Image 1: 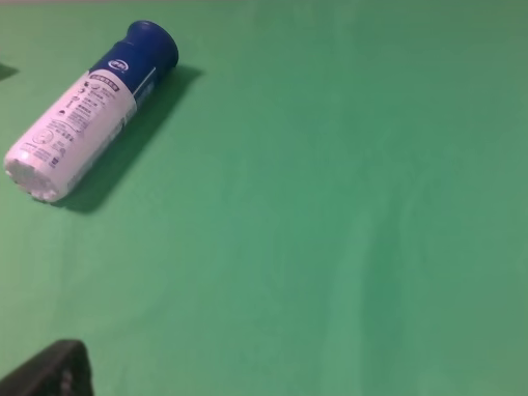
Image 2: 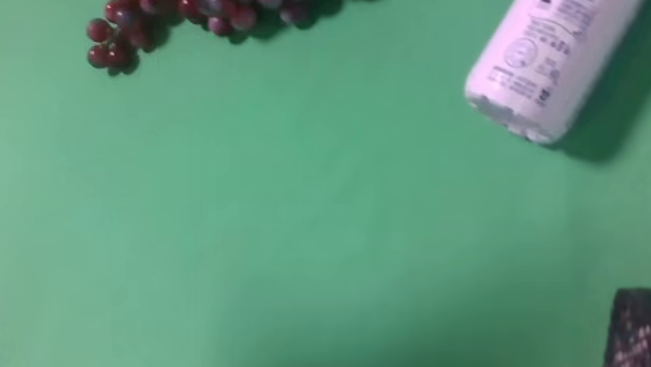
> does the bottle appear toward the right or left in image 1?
Left
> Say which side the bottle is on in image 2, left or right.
Right
